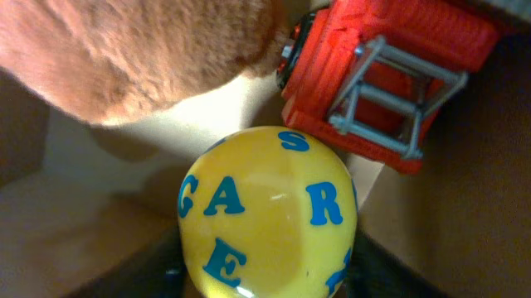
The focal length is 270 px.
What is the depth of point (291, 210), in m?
0.07
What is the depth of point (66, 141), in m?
0.15
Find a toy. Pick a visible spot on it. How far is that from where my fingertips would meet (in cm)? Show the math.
Where the fingertips would meet: at (262, 246), depth ≈ 9.5 cm
Toy: at (268, 194), depth ≈ 7.0 cm
Ahead = object depth - fingertip depth = 7.0 - 9.5 = -2.5 cm
Right of the fingertips ≈ 0.2 cm
Down from the fingertips ≈ -2.3 cm
Total distance = √(ahead² + right² + down²) = √((-2.5)² + 0.2² + (-2.3)²) = 3.4 cm
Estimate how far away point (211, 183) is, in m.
0.07
